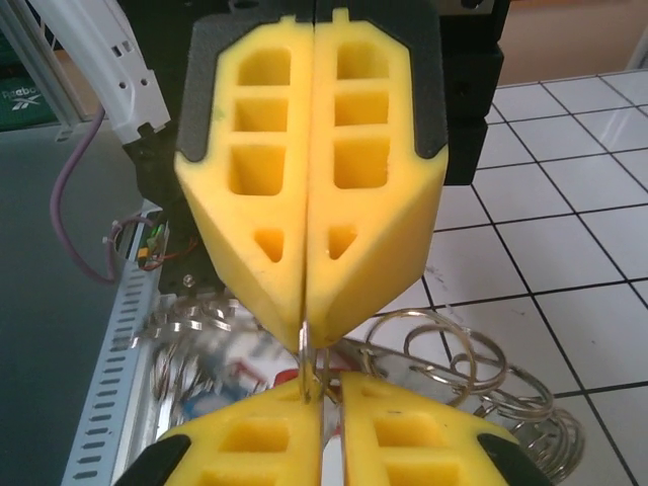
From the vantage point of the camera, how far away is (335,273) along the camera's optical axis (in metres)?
0.06

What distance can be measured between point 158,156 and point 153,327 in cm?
16.9

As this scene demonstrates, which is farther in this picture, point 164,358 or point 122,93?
point 164,358

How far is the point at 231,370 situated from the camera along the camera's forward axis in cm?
36.3

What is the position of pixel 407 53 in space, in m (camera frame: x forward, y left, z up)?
(0.079, -0.017, 0.039)

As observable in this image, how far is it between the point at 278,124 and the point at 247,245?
28mm

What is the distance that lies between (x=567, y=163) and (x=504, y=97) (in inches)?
7.02

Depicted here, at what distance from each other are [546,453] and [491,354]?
8.7 centimetres

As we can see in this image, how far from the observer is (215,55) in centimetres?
8.2

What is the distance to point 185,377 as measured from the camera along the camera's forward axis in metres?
0.36

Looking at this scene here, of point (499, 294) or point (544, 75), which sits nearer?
point (499, 294)

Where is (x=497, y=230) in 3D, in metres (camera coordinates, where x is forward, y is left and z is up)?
(0.456, -0.199, 0.019)

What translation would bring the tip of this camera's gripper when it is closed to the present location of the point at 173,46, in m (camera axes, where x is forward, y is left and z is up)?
(0.016, 0.043, 0.089)

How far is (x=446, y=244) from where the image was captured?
0.45 metres

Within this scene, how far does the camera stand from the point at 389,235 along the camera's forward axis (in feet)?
0.22

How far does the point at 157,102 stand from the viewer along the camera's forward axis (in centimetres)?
35.5

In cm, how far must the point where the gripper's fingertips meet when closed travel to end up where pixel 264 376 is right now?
28.0

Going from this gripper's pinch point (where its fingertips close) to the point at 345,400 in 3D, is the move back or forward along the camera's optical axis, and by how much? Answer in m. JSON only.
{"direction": "back", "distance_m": 0.017}

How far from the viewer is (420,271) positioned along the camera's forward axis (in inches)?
3.53

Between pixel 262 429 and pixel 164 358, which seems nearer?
pixel 262 429

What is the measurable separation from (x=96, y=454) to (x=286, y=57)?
0.37 meters

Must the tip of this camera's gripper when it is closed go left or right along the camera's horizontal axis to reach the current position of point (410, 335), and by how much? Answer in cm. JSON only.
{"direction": "right", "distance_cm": 7.9}

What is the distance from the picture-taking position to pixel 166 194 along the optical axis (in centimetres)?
38.8

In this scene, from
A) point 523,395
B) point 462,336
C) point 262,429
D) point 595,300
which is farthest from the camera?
point 595,300

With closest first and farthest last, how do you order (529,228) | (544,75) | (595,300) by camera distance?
1. (595,300)
2. (529,228)
3. (544,75)

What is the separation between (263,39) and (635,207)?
0.54 meters

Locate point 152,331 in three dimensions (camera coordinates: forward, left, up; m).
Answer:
(0.397, 0.171, -0.084)
